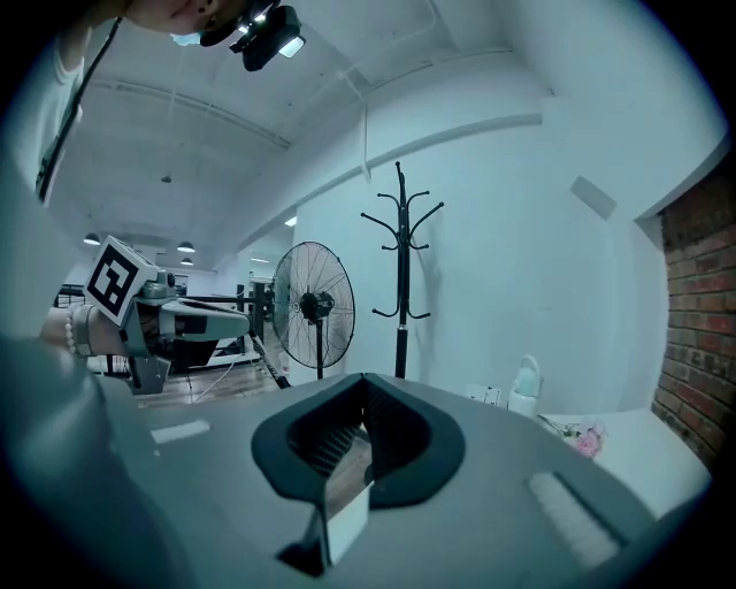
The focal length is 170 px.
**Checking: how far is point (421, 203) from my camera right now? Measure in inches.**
36.8 inches

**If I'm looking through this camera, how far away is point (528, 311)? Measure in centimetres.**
59.1 centimetres

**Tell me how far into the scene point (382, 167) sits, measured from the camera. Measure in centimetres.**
111.9 centimetres

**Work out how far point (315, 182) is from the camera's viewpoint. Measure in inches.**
60.7 inches

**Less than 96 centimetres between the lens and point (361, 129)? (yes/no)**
no

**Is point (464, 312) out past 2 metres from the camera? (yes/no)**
no

